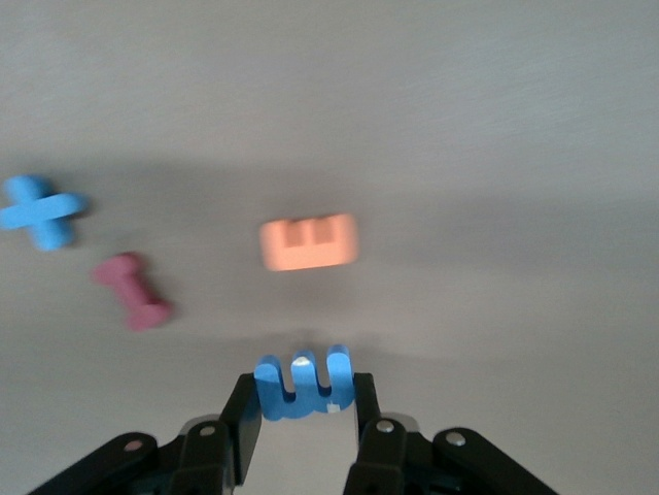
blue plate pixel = no blue plate in view
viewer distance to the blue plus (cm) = 15.3
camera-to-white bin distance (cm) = not in view
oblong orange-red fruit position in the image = not in this picture
